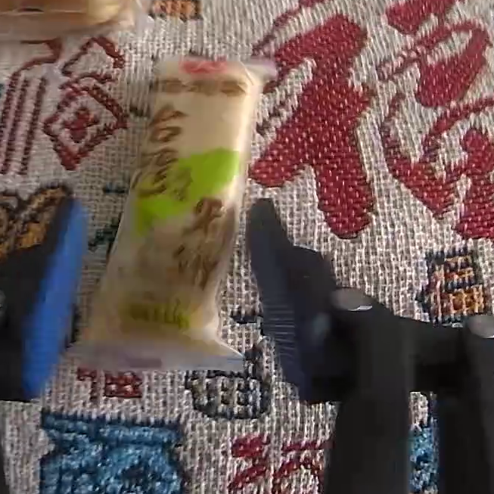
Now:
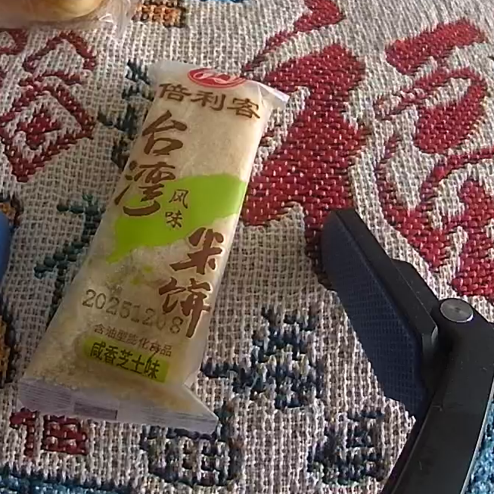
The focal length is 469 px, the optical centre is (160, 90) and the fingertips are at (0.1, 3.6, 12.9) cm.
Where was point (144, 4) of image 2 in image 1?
[162, 1]
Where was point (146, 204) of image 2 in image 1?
[157, 185]
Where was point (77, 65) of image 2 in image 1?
[108, 65]
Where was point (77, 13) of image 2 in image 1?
[102, 18]
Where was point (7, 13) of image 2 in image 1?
[41, 28]
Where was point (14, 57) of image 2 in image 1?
[53, 64]
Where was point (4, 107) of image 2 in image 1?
[49, 110]
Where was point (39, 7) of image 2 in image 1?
[68, 20]
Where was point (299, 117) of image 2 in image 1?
[308, 87]
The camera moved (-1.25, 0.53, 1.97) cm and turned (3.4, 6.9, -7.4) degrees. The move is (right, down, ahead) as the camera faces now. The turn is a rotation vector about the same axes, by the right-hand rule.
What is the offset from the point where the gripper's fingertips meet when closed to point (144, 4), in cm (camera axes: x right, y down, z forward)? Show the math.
Same point in image 1: (162, 1)
Lens distortion: small
Corrected for the turn = (162, 1) rotated by (-3.4, -6.9, 7.4) degrees = (115, 26)
Disparity in x = 115 − 144 = -29 px
Pixels from centre = 115 − 160 = -45 px
Depth = (focal length × move right − pixels from centre × move ahead) / disparity = (469 × (-1.25) − (-45) × 1.97) / (-29) = (-586.25 − (-88.65)) / (-29) = -497.6 / (-29) = 17.2 cm
Right of the camera = (x − centre x) × depth / focal length = (144 − 160) × 17.2 / 469 = -0.6 cm
Down from the camera = (y − centre y) × depth / focal length = (4 − 90) × 17.2 / 469 = -3.2 cm
Offset = (right, down, depth) − fingertips = (-0.6, -3.2, 17.2) − (0.1, 3.6, 12.9) = (-0.7, -6.8, 4.3) cm
Between the fingers? no
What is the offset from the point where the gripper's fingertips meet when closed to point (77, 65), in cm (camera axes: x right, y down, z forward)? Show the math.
Same point in image 1: (108, 65)
Lens distortion: small
Corrected for the turn = (108, 65) rotated by (-3.4, -6.9, 7.4) degrees = (52, 82)
Disparity in x = 52 − 77 = -25 px
Pixels from centre = 52 − 160 = -108 px
Depth = (focal length × move right − pixels from centre × move ahead) / disparity = (469 × (-1.25) − (-108) × 1.97) / (-25) = (-586.25 − (-212.76)) / (-25) = -373.49 / (-25) = 14.9 cm
Right of the camera = (x − centre x) × depth / focal length = (77 − 160) × 14.9 / 469 = -2.6 cm
Down from the camera = (y − centre y) × depth / focal length = (65 − 90) × 14.9 / 469 = -0.8 cm
Offset = (right, down, depth) − fingertips = (-2.6, -0.8, 14.9) − (0.1, 3.6, 12.9) = (-2.7, -4.4, 2.0) cm
Between the fingers? no
